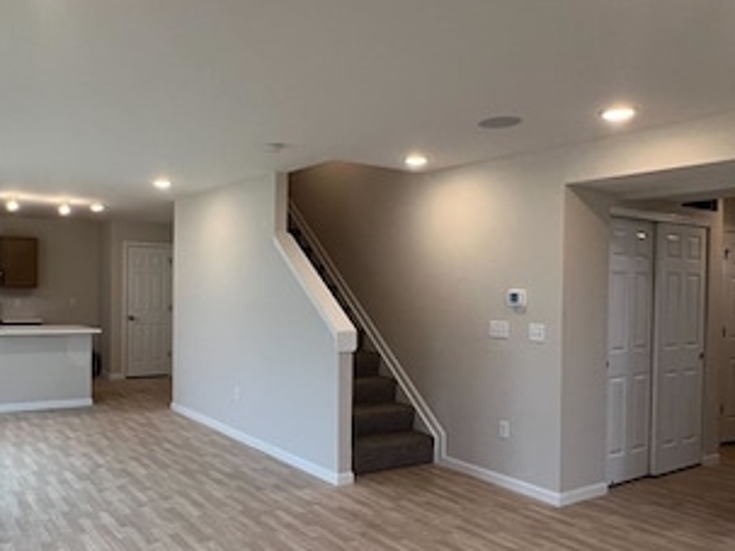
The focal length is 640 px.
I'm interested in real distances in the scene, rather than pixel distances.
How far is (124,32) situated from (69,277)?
8074 millimetres

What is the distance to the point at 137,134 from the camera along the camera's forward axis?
3932mm

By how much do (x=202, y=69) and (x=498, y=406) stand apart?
3379 millimetres

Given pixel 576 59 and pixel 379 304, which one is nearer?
pixel 576 59

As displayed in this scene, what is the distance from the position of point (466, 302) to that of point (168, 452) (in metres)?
2.80

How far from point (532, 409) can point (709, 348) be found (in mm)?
2099

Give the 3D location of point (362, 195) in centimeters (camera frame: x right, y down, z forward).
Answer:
(-11, -77, 629)

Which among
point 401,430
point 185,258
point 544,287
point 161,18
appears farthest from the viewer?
point 185,258

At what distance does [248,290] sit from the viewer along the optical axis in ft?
18.8

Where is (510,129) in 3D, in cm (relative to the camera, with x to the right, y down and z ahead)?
(81, -86, 405)

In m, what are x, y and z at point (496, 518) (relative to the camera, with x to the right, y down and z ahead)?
(0.77, 1.55, 4.17)

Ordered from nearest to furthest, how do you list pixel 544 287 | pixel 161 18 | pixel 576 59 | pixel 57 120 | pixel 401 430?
pixel 161 18
pixel 576 59
pixel 57 120
pixel 544 287
pixel 401 430

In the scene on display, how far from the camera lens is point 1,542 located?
3.14 meters

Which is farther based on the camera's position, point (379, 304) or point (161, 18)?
point (379, 304)

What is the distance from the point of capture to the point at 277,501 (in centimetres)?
416

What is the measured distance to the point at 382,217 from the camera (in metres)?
6.05

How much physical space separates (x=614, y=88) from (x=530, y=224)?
1.59 m

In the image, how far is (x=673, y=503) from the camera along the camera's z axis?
4.73 metres

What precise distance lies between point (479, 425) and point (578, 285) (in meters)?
1.34

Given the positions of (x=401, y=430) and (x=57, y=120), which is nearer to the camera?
(x=57, y=120)

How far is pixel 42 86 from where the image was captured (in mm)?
2933

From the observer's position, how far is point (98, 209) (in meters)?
8.06

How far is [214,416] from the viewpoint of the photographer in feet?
20.7
